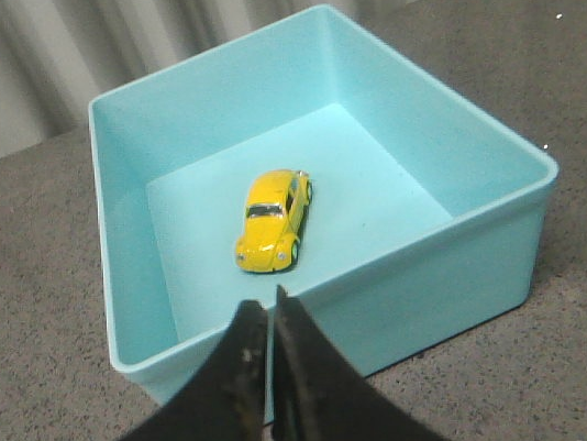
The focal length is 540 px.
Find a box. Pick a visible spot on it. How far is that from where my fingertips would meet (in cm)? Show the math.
Where the fingertips would meet: pixel (263, 364), depth ≈ 11.6 cm
Box: pixel (420, 242), depth ≈ 25.9 cm
Forward = object depth - fingertip depth = 25.9 - 11.6 = 14.3 cm
Right of the fingertips ≈ 7.4 cm
Down from the fingertips ≈ -1.8 cm
Straight-line distance = √(forward² + right² + down²) = √(14.3² + 7.4² + (-1.8)²) = 16.2 cm
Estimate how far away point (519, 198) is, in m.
0.26
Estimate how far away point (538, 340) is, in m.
0.32
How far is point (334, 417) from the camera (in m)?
0.07
